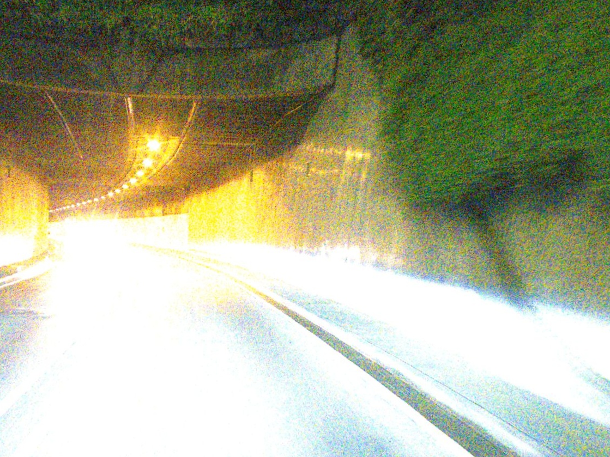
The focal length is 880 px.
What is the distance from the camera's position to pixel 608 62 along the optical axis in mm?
6465

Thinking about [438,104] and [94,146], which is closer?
[438,104]

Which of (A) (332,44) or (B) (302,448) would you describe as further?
(A) (332,44)

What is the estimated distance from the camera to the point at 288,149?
27172mm

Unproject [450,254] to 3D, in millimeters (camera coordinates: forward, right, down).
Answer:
(11430, 1845, 317)

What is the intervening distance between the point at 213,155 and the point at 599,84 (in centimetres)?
3256

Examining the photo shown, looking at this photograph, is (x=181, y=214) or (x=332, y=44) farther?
(x=181, y=214)

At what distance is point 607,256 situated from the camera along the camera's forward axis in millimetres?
7511

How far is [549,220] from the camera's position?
28.2 ft

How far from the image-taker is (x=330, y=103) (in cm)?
2086

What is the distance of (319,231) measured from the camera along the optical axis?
21.3 meters

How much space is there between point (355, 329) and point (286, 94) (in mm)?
9045

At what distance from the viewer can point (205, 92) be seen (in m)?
22.9

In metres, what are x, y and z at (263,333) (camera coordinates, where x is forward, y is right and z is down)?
(14.21, -0.69, 1.61)

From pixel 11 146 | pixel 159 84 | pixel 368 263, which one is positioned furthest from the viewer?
pixel 11 146

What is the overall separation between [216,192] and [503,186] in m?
39.6

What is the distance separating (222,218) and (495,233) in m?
35.3

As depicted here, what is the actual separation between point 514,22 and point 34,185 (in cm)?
3587

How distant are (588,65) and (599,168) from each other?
0.79 metres

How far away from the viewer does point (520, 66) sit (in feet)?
26.9

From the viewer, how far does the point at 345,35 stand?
1950 centimetres

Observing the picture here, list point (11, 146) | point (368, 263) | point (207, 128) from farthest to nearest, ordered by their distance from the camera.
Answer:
1. point (11, 146)
2. point (207, 128)
3. point (368, 263)

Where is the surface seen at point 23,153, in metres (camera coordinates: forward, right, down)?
(36.86, -12.01, -3.04)
